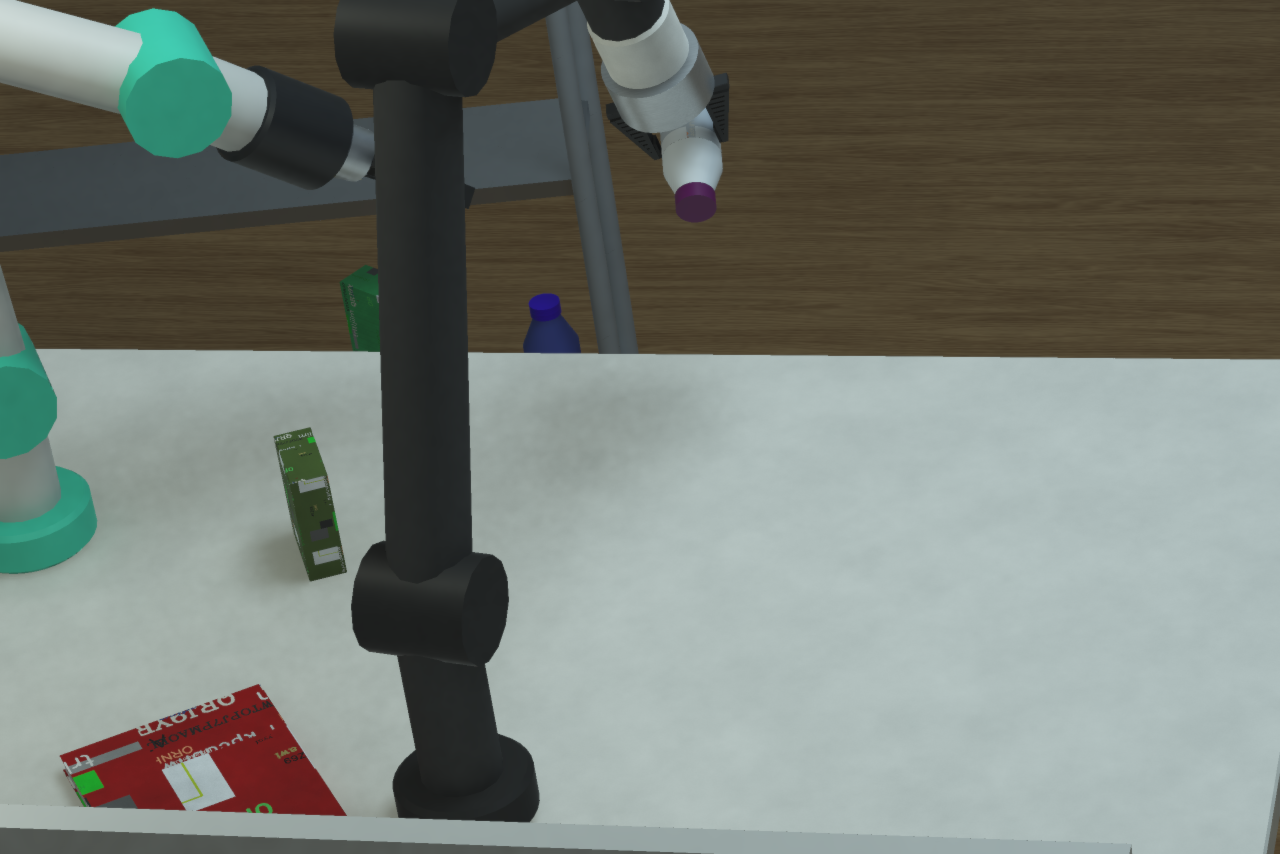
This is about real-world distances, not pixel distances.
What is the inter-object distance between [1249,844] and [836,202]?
8.110ft

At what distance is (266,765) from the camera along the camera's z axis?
3187 millimetres

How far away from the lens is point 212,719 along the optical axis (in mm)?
3241

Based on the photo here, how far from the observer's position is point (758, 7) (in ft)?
19.150

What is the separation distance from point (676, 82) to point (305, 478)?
0.399 m

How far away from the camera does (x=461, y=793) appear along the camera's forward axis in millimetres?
3092

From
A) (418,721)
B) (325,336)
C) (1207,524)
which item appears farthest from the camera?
(325,336)

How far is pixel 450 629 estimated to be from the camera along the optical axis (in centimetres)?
299.7

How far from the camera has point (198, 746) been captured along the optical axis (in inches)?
126.63

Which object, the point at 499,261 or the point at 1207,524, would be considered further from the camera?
the point at 499,261

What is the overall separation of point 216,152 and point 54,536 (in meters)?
1.014

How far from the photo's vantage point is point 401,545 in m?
3.004

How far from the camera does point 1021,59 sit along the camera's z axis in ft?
18.486

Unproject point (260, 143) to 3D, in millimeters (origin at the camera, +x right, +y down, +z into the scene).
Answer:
(-275, -206, 3309)

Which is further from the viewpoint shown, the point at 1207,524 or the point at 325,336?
the point at 325,336

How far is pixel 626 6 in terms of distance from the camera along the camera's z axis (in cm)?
322.5

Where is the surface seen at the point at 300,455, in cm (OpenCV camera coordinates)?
(-25.1, 2.1, 337.5)

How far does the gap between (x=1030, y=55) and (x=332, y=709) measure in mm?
2571

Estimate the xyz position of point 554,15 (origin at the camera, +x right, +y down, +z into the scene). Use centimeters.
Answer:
(-7.8, -37.4, 415.4)

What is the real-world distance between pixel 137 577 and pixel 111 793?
0.932 ft

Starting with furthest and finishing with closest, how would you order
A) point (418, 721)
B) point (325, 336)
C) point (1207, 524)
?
point (325, 336) > point (1207, 524) > point (418, 721)

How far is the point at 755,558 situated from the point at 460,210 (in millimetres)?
501
